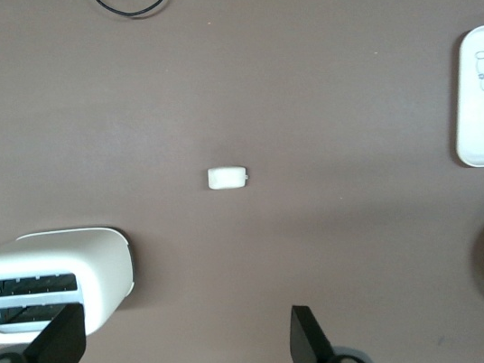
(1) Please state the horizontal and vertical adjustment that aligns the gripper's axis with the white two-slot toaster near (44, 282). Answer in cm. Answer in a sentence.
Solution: Aligning the claw with the white two-slot toaster near (44, 282) in the end effector's frame takes 23.2 cm left and 9.6 cm down.
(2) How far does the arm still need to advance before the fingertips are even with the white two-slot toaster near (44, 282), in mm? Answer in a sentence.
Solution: Depth-wise, along the approach, the white two-slot toaster near (44, 282) lies in front of the fingers by 338 mm.
